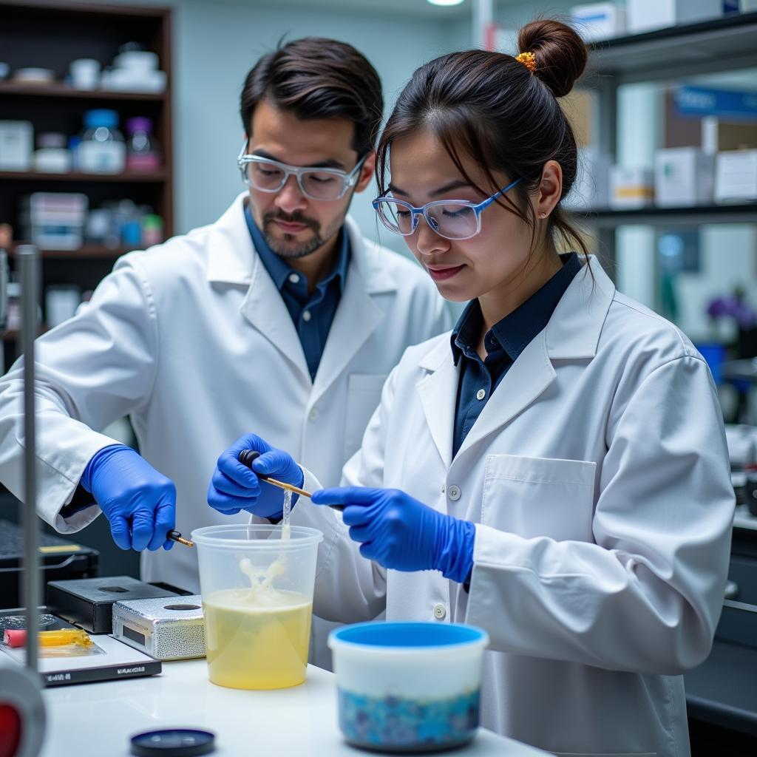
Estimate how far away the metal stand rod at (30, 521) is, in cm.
83.6
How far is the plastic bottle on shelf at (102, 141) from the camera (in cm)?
516.0
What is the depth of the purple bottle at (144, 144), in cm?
528.1
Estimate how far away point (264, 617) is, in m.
1.22
